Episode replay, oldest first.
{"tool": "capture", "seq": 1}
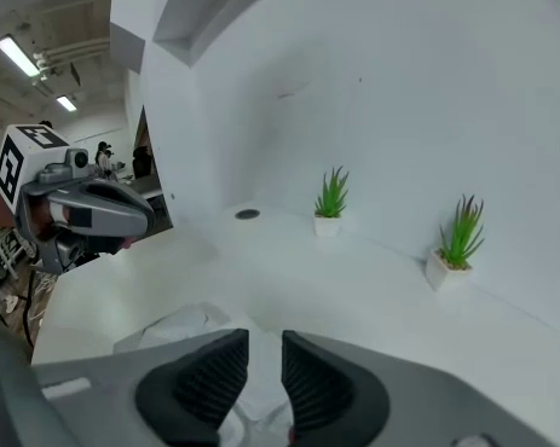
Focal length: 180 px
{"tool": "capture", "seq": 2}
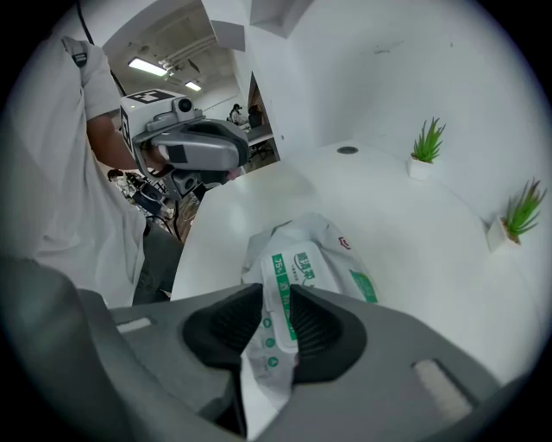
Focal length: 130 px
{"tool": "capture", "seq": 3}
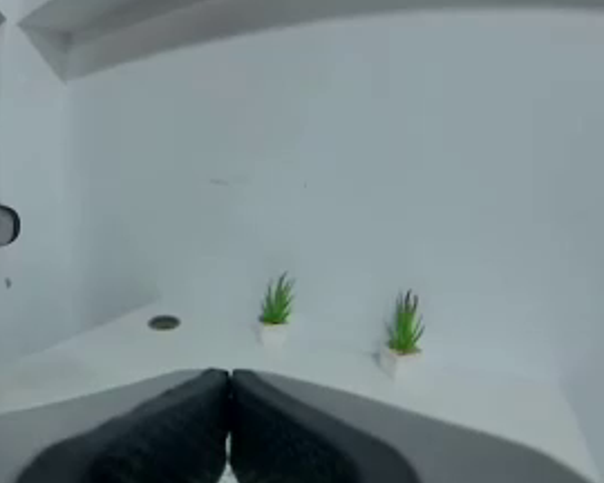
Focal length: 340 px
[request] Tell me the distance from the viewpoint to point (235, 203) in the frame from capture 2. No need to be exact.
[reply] around 0.33 m
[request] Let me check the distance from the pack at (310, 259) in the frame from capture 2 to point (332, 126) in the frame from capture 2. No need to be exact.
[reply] around 0.66 m
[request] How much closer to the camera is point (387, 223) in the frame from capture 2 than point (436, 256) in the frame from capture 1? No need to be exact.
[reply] 0.05 m
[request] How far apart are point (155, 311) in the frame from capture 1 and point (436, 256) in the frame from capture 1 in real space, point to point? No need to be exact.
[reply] around 0.41 m
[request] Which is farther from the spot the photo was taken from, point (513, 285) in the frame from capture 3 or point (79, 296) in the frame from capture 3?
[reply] point (79, 296) in the frame from capture 3
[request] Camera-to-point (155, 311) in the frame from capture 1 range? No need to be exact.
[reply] around 0.20 m
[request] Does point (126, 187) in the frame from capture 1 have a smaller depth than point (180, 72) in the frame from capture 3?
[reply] yes
